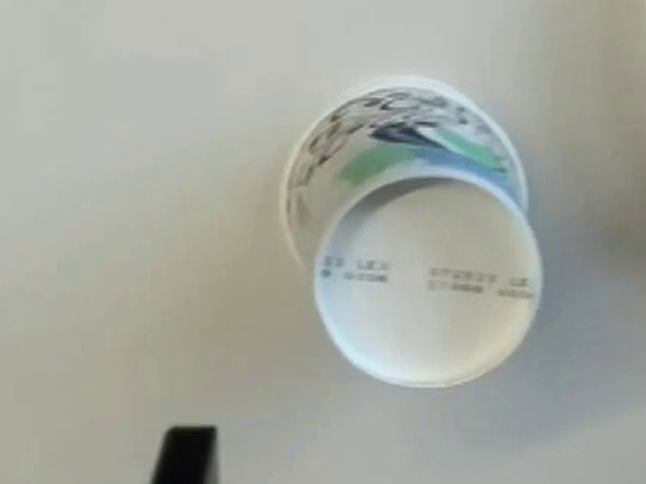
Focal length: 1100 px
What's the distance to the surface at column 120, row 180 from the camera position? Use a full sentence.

The camera is separated from the surface at column 120, row 180 by 0.422 m.

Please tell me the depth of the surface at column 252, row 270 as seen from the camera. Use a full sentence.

The range from the camera to the surface at column 252, row 270 is 0.428 m.

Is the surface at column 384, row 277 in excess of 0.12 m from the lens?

yes

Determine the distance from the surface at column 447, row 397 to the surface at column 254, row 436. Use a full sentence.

Measured point to point, the surface at column 447, row 397 and the surface at column 254, row 436 are 0.080 m apart.

